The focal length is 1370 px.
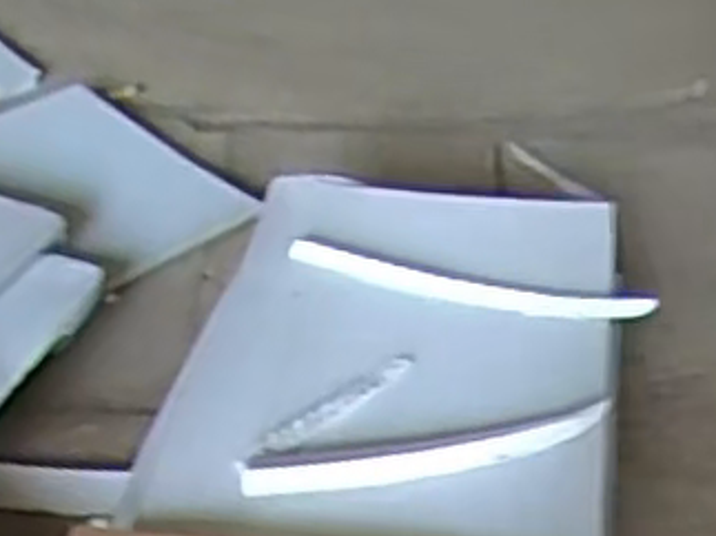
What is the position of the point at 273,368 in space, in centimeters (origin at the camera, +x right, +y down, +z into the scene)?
(-4.4, 5.3, 72.9)

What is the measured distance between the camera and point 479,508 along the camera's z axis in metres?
0.663

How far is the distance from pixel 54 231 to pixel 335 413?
26.5 centimetres

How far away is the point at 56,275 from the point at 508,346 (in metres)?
0.281

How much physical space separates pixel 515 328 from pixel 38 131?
0.431 m

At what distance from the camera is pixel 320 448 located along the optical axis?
683 mm

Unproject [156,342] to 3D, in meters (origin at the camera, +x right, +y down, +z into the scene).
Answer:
(-0.125, 0.047, 0.866)

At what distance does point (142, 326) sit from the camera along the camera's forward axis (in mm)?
870

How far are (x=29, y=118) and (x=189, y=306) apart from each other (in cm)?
22.2

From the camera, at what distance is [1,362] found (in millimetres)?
767

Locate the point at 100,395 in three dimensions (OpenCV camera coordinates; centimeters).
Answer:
(-14.8, 7.4, 80.8)

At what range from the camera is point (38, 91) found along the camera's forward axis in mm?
1077

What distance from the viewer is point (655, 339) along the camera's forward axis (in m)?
0.862

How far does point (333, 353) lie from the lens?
0.739 meters

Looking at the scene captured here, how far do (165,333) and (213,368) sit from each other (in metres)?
0.156

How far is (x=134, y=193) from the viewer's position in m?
0.997

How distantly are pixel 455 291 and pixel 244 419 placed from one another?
14.6 cm

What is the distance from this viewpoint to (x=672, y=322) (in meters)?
0.878
